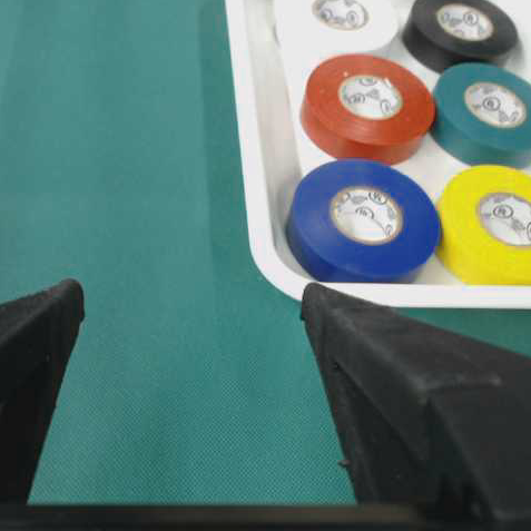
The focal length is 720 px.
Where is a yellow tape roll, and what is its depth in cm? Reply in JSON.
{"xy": [505, 224], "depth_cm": 38.4}
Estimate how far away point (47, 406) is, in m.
0.138
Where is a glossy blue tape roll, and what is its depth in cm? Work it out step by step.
Pixel: (364, 224)
Endpoints: (288, 220), (439, 220)
Span in pixels = 439 - 288 = 151 px
Real span ~ 7.7 cm
Distance = focal length * real span / span in pixels = 720 * 7.7 / 151 = 36.7 cm
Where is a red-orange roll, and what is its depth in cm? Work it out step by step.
Pixel: (366, 108)
Endpoints: (304, 100), (434, 117)
Span in pixels = sqrt((434 - 304)**2 + (117 - 100)**2) = 131 px
Real span ~ 7.4 cm
Distance = focal length * real span / span in pixels = 720 * 7.4 / 131 = 40.7 cm
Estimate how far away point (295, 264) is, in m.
0.363
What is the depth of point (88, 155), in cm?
39.3
